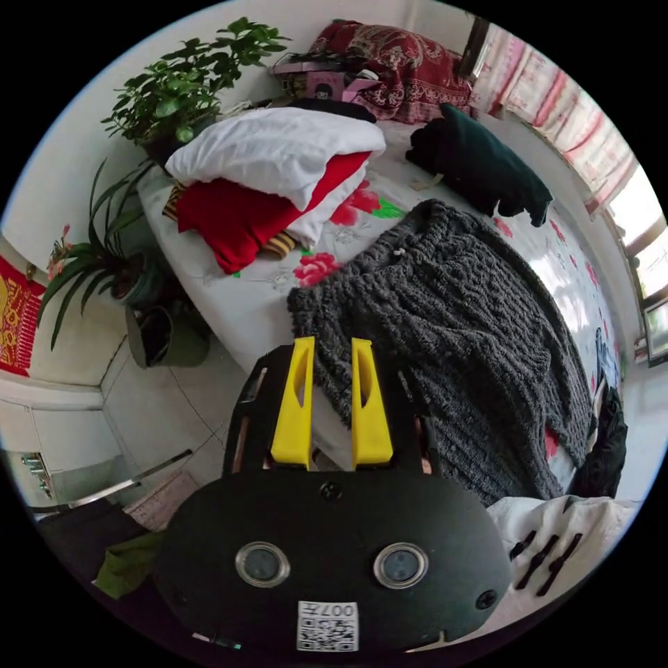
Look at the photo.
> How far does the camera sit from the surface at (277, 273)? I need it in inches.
It's 13.6 inches away.
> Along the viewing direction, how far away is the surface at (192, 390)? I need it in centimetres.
It's 116.9 centimetres away.
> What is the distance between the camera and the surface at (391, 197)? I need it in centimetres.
It's about 42.8 centimetres away.
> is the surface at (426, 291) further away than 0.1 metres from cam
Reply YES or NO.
YES
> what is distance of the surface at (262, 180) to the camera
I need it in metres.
Depth: 0.206 metres.
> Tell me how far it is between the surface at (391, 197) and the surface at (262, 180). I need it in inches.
Looks like 14.4 inches.
